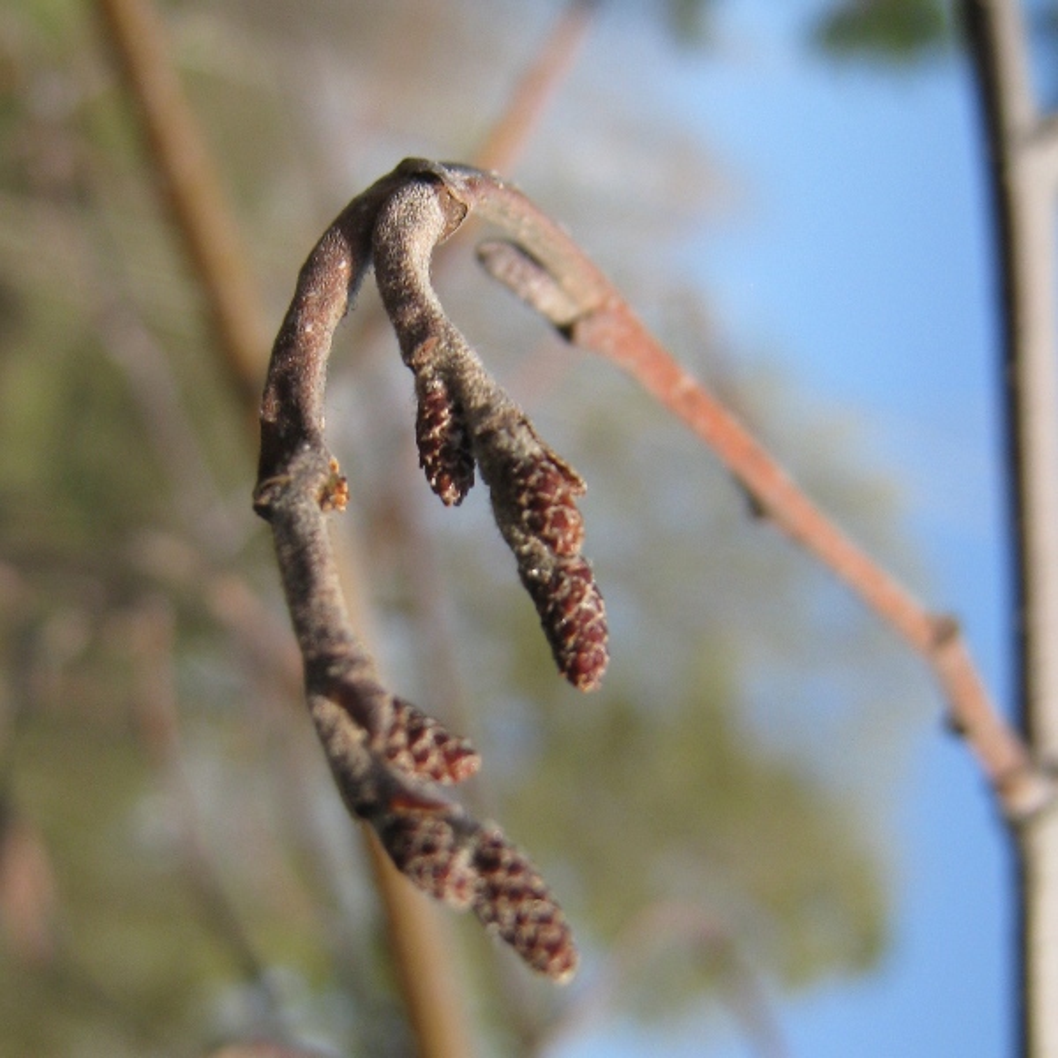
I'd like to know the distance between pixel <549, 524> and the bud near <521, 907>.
~0.6 inches

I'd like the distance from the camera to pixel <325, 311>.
2.5 inches from the camera.

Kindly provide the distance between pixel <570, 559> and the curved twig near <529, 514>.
Roughly 0.1 inches.

